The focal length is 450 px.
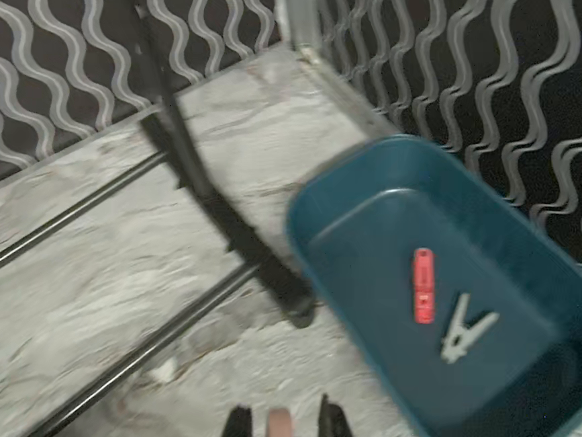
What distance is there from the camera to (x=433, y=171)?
0.423 meters

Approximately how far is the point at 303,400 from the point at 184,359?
0.368ft

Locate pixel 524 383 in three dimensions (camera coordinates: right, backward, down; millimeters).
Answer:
(180, -359, 117)

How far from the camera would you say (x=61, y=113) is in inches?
24.02

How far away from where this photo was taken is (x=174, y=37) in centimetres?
62.4

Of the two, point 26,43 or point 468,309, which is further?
point 26,43

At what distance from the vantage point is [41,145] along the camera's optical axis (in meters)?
0.624

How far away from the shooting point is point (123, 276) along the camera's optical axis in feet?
1.549

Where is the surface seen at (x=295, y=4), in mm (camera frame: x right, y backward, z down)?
(5, -629, -290)

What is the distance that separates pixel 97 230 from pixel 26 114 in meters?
0.207

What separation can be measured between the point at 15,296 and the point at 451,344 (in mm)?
432

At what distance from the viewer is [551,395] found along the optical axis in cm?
35.3

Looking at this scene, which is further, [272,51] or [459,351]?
[272,51]

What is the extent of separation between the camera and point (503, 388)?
359 millimetres

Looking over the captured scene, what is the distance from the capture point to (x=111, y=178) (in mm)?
555

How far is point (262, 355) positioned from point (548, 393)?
22.6 cm
